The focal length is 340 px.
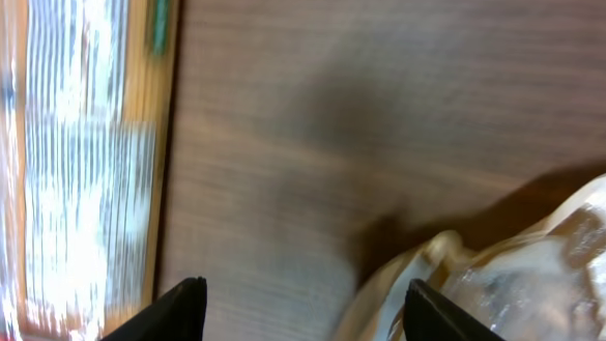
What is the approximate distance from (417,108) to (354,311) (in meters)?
0.097

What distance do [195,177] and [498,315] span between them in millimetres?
139

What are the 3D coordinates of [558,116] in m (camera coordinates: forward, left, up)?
(0.134, -0.103, 0.022)

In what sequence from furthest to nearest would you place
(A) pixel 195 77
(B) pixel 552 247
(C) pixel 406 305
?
(A) pixel 195 77, (B) pixel 552 247, (C) pixel 406 305

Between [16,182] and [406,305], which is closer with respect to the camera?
[406,305]

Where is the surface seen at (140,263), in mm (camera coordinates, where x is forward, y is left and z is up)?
(149, 72, -42)

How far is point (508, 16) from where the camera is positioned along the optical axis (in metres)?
0.130

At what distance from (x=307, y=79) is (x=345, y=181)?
0.047 m

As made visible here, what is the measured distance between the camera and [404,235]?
5.90 inches

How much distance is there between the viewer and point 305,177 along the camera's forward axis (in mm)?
151

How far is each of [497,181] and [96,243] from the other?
168mm

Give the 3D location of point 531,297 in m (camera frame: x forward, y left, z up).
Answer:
(0.124, -0.085, -0.048)

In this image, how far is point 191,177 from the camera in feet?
0.518

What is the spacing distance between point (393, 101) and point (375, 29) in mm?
30

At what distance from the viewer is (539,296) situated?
123 mm

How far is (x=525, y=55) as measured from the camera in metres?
0.132

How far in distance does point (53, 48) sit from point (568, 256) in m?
0.202

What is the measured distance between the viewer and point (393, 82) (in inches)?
5.49

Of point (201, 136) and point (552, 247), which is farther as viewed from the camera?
point (201, 136)

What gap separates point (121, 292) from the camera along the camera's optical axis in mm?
146

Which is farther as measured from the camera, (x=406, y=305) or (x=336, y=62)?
(x=336, y=62)

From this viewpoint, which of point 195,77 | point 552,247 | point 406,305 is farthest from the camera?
point 195,77

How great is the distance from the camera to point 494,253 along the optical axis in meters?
0.130
